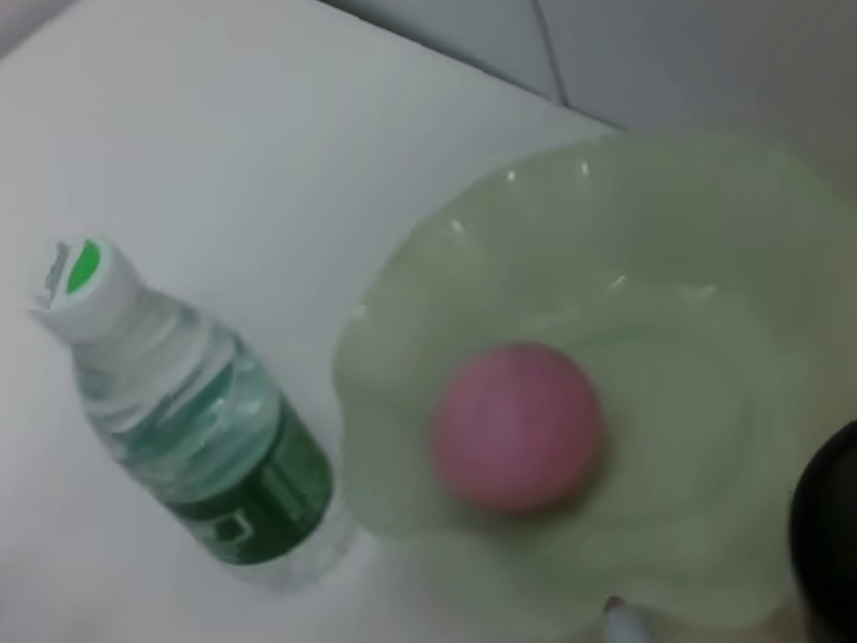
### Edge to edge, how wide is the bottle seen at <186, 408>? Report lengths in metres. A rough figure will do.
0.06

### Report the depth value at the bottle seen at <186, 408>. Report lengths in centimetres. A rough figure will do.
38

